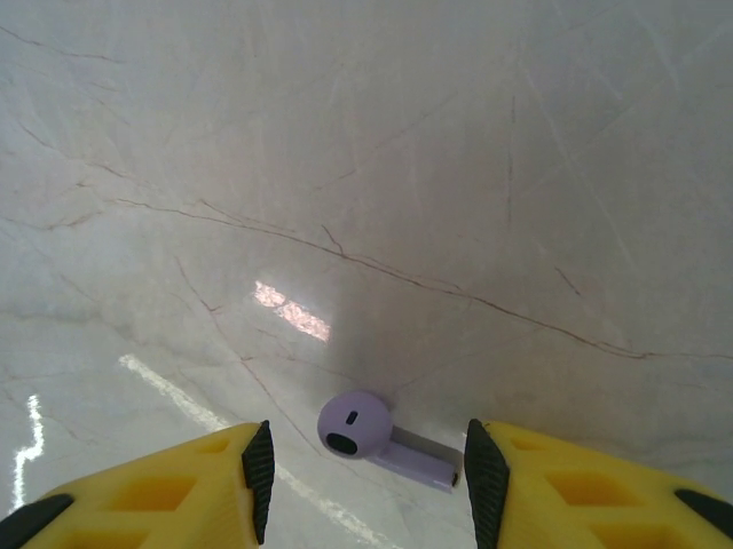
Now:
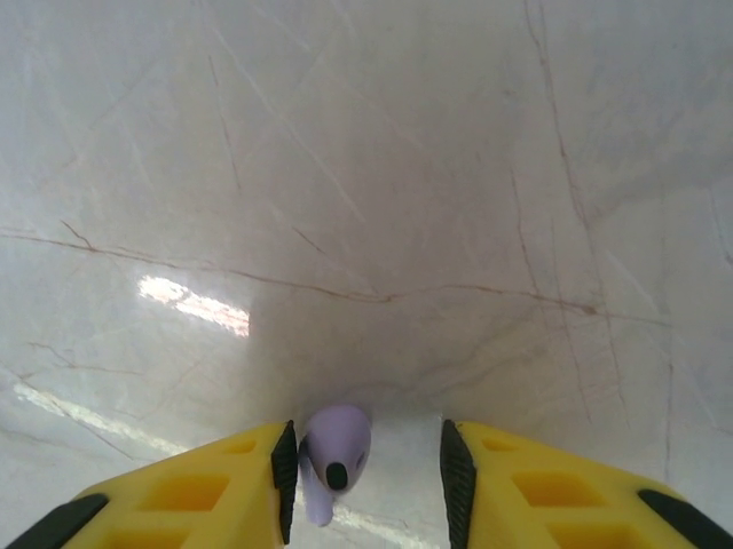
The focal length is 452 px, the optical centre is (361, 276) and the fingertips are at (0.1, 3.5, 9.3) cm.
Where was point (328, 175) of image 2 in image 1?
[608, 222]
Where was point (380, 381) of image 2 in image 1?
[610, 438]
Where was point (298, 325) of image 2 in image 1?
[532, 363]
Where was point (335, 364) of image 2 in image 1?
[562, 410]
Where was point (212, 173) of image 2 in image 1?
[484, 203]
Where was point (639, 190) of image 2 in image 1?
out of view
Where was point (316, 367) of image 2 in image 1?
[540, 409]
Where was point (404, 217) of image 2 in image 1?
[685, 276]
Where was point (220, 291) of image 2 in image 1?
[459, 315]
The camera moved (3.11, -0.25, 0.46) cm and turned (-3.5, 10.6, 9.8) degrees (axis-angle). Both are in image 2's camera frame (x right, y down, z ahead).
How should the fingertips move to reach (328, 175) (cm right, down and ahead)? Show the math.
Match in image 1: (608, 222)
Lens distortion: small
With the camera's turn undone = (608, 222) rotated by (3.5, -10.6, -9.8) degrees = (497, 167)
Shift in x = 497 - 328 = 169 px
Pixels from centre = 497 - 361 = 136 px
Depth = (focal length × move right - pixels from centre × move ahead) / shift = (452 × 3.11 - 136 × 0.46) / 169 = (1405.72 - 62.56) / 169 = 1343.16 / 169 = 7.9 cm
Right of the camera = (x - centre x) × depth / focal length = (328 - 361) × 7.9 / 452 = -0.6 cm
Down from the camera = (y - centre y) × depth / focal length = (175 - 276) × 7.9 / 452 = -1.8 cm
Offset = (right, down, depth) - fingertips = (-0.6, -1.8, 7.9) - (0.1, 3.5, 9.3) = (-0.7, -5.3, -1.4) cm
Is that point where the fingertips would close? no
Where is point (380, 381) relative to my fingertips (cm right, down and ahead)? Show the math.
Match in image 1: (610, 438)
Lens distortion: small
With the camera's turn undone = (610, 438) rotated by (3.5, -10.6, -9.8) degrees = (526, 362)
Shift in x = 526 - 380 = 146 px
Pixels from centre = 526 - 361 = 165 px
Depth = (focal length × move right - pixels from centre × move ahead) / shift = (452 × 3.11 - 165 × 0.46) / 146 = (1405.72 - 75.9) / 146 = 1329.82 / 146 = 9.1 cm
Right of the camera = (x - centre x) × depth / focal length = (380 - 361) × 9.1 / 452 = 0.4 cm
Down from the camera = (y - centre y) × depth / focal length = (381 - 276) × 9.1 / 452 = 2.1 cm
Offset = (right, down, depth) - fingertips = (0.4, 2.1, 9.1) - (0.1, 3.5, 9.3) = (0.3, -1.4, -0.2) cm
Is that point where the fingertips would close? maybe
